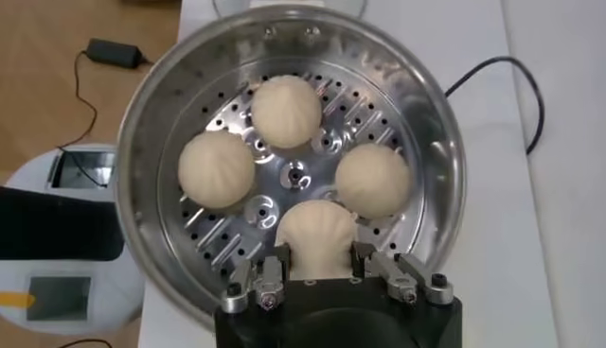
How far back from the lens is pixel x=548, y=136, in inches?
roughly 19.0 in
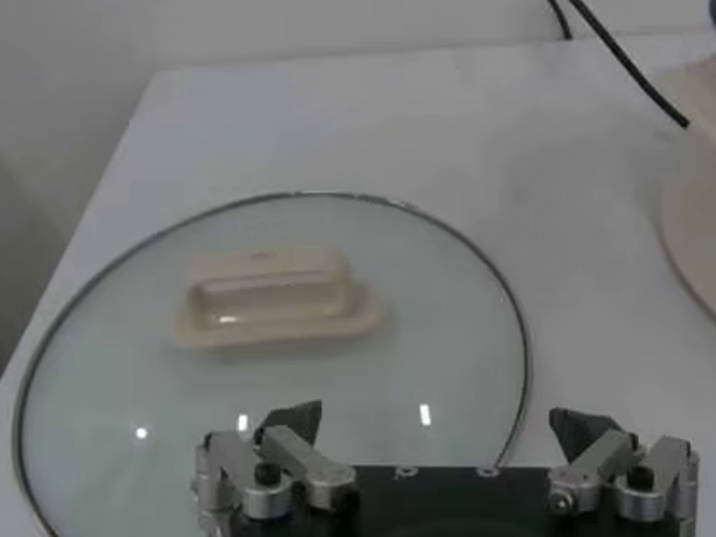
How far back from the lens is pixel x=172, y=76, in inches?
roughly 23.3 in
